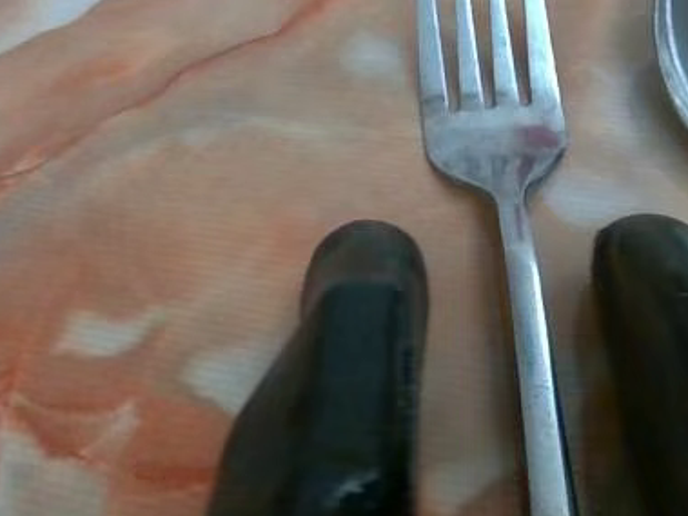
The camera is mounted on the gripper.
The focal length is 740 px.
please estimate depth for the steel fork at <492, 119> 121 millimeters
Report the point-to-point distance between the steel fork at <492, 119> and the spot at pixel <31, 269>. 80 millimeters
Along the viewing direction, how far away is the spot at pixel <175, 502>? 97 millimeters
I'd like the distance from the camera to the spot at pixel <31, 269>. 123 millimeters
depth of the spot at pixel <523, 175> 113 millimeters
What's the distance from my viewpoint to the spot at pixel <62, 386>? 110 millimeters
